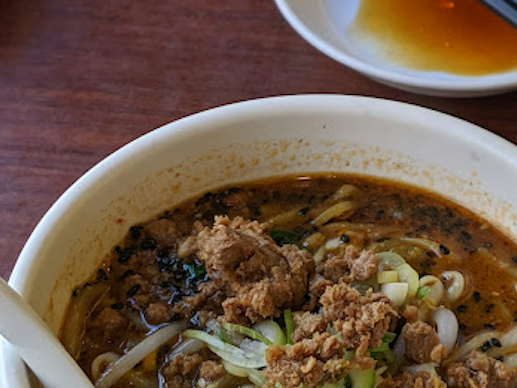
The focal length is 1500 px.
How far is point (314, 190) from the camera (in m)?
0.508
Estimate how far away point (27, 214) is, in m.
0.540
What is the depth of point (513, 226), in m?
0.485
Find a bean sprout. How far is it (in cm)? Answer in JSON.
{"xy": [136, 355], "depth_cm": 46.1}
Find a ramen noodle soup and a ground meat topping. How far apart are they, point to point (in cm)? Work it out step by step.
Ramen noodle soup: pixel (330, 371), depth ~ 42.7 cm
Ground meat topping: pixel (250, 268), depth ~ 45.7 cm
Offset across the image ~ 3.8 cm
Depth offset = 45.7 - 42.7 = 3.0 cm
Straight-line distance = sqrt(offset across the image**2 + depth offset**2) = sqrt(3.8**2 + 3.0**2) = 4.8 cm
